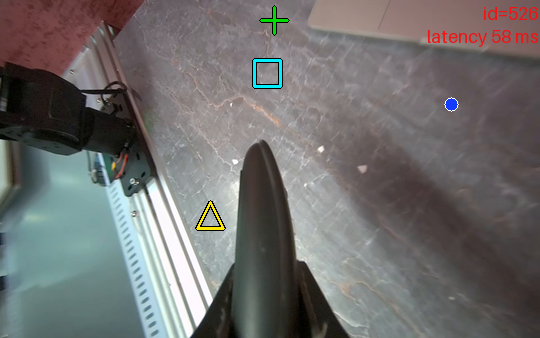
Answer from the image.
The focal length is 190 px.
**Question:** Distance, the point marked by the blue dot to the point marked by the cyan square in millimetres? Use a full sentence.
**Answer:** Taking depth into account, the point marked by the blue dot and the point marked by the cyan square are 207 millimetres apart.

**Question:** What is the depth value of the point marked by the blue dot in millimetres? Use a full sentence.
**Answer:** The point marked by the blue dot sits 184 millimetres from the camera.

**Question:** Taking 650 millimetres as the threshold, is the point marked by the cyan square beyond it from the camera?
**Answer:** No.

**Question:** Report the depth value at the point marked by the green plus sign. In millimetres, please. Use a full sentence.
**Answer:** From where the picture was taken, the point marked by the green plus sign is about 274 millimetres away.

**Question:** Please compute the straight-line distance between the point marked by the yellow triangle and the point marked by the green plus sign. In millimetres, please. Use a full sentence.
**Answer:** The point marked by the yellow triangle and the point marked by the green plus sign sit about 276 millimetres from each other.

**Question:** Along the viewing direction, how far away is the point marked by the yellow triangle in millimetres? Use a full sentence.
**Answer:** The picture puts the point marked by the yellow triangle at a depth of 267 millimetres.

